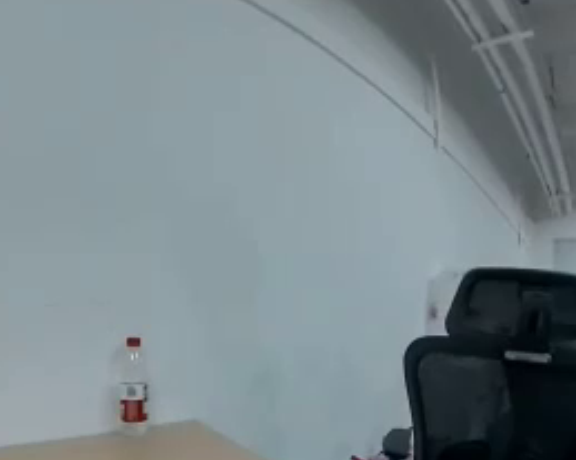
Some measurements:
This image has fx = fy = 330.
| line length the chair at (525, 405) to the bottle at (134, 381) | 88 cm |
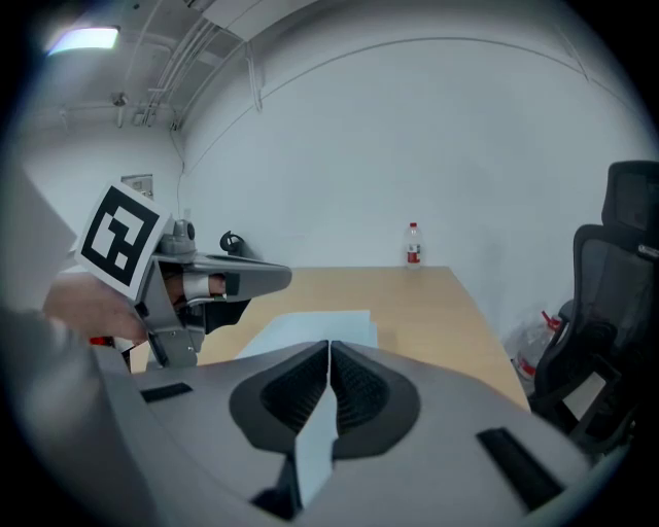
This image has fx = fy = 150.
| line length the bottle at (414, 244) to the spot at (346, 206) | 41 cm |
